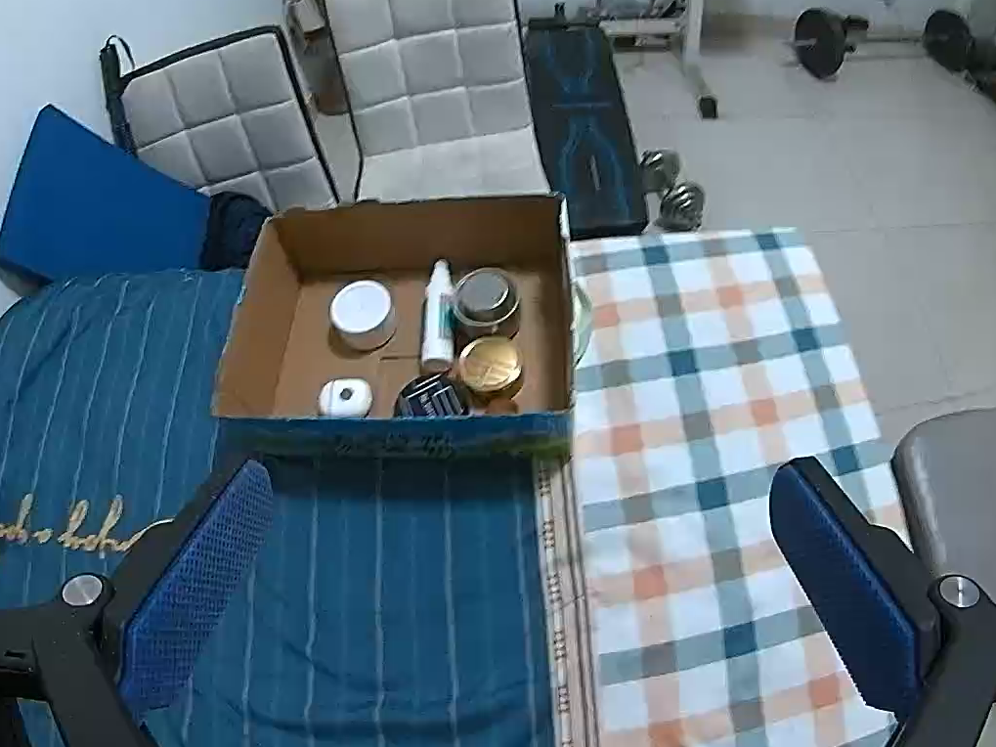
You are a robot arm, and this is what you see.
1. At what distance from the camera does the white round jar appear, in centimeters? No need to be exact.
62 cm.
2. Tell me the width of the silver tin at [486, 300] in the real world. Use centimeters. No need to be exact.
7 cm.
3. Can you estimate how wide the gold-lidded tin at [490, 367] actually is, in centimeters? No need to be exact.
7 cm.
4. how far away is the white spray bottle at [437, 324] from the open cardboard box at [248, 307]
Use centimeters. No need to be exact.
20 cm.
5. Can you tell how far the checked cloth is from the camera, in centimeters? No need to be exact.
57 cm.
